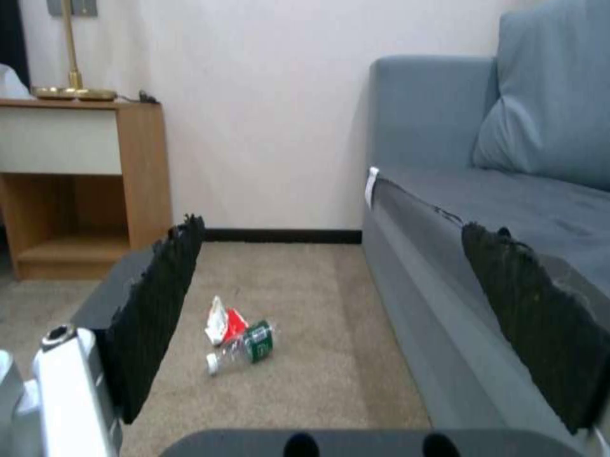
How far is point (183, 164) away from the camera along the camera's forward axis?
1.301 meters

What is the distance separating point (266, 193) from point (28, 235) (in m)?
0.840

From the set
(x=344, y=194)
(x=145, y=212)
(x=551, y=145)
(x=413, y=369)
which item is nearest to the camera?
(x=413, y=369)

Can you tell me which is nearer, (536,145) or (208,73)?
(536,145)

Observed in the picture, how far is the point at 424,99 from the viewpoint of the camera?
3.555ft

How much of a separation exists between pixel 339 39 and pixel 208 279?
0.844 meters

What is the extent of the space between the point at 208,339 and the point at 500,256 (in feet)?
2.630

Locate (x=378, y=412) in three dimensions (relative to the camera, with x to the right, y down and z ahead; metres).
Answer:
(0.147, 0.281, 0.629)

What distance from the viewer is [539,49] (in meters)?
0.892

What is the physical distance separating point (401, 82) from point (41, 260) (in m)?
1.307

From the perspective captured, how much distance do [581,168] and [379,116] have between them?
1.891 feet

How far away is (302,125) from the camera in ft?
4.186

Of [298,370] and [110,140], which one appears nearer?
[298,370]

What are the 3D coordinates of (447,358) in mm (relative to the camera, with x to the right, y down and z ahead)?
(230, 157, 501)

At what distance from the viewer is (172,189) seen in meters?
1.322

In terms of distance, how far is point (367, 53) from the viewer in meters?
1.215

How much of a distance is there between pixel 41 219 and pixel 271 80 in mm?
925

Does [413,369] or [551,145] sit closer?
[413,369]

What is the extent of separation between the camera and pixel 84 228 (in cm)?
124.8

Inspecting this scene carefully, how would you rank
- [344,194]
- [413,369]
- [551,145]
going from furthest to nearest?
[344,194]
[551,145]
[413,369]

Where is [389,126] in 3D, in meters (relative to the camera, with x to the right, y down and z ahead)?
(0.300, -0.276, 1.107)

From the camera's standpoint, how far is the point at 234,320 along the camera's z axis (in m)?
0.849

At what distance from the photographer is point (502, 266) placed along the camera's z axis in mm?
99
